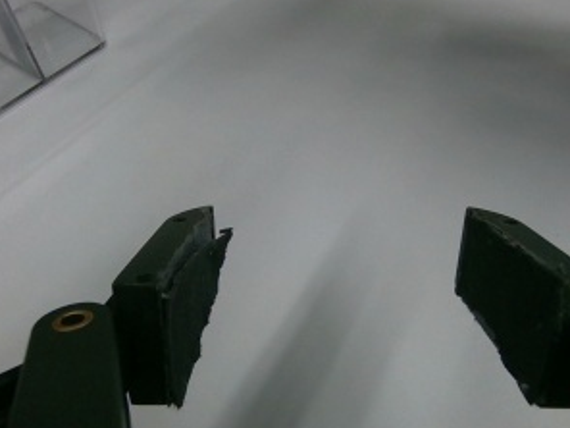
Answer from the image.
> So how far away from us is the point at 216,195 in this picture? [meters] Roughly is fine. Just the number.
0.18
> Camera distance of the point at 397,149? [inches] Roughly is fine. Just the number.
8
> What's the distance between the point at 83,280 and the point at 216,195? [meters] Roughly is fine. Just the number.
0.06
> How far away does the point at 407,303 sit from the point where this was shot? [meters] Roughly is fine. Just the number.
0.17
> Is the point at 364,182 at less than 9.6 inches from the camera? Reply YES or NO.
YES
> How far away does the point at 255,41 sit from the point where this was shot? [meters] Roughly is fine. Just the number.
0.24
